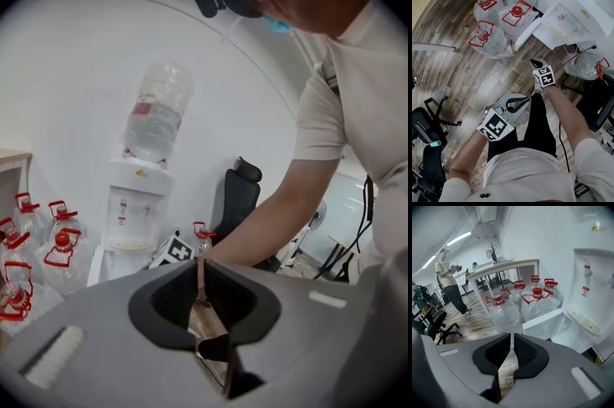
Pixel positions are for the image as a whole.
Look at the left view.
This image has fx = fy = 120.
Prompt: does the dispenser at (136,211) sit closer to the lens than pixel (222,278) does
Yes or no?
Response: no

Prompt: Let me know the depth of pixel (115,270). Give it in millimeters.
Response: 534 millimeters

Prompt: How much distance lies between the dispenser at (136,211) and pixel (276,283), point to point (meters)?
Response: 0.563 meters

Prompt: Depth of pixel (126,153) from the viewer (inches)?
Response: 18.8 inches

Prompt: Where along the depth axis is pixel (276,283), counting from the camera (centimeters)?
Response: 5.8 centimeters

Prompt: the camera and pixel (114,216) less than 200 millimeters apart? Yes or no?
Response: no

